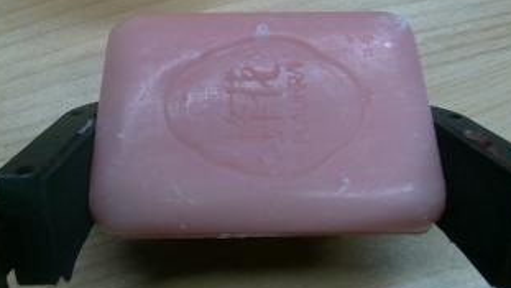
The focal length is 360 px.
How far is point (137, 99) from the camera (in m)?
0.076
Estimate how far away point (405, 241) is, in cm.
10.2
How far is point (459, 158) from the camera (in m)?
0.074
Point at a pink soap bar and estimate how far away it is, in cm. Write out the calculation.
Pixel: (267, 120)
Endpoints: (98, 127), (431, 122)
Size in pixels = sqrt((431 - 98)^2 + (127 - 122)^2) = 333 px
Actual size ≈ 7.1 cm
Depth = focal length * actual size / size in pixels = 360 * 7.1 / 333 = 7.7 cm
